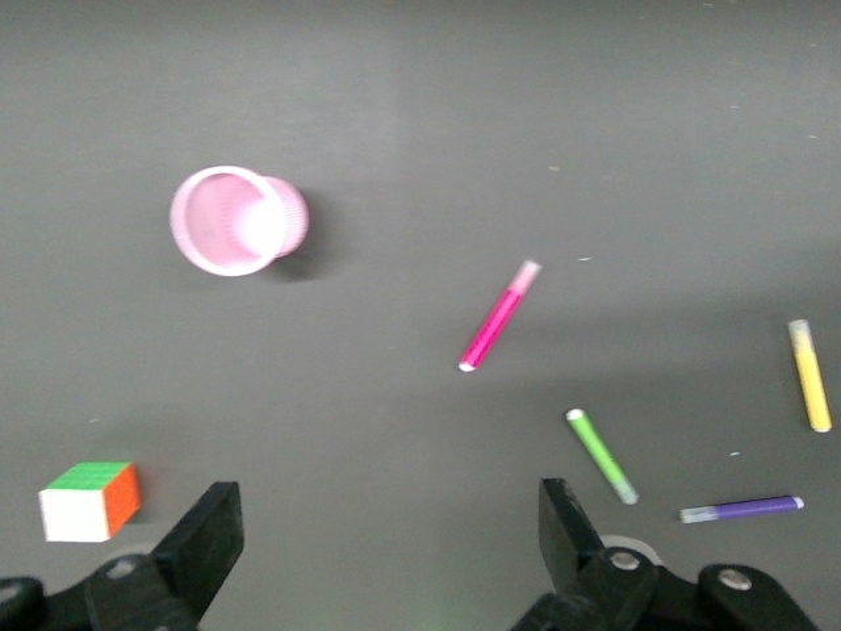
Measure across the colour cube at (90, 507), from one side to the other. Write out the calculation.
Actual size ≈ 8.7 cm
Edges: (90, 462), (90, 542)
Apparent size = 542 - 462 = 80 px
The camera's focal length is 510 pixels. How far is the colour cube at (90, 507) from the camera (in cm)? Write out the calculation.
Distance = focal length × actual size / apparent size = 510 × 8.7 / 80 = 55.5 cm
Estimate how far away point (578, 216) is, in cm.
51.4
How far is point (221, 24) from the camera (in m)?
0.474
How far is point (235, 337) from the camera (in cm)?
54.5
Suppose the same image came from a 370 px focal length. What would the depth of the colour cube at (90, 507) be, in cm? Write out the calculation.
Distance = focal length × actual size / apparent size = 370 × 8.7 / 80 = 40.2 cm
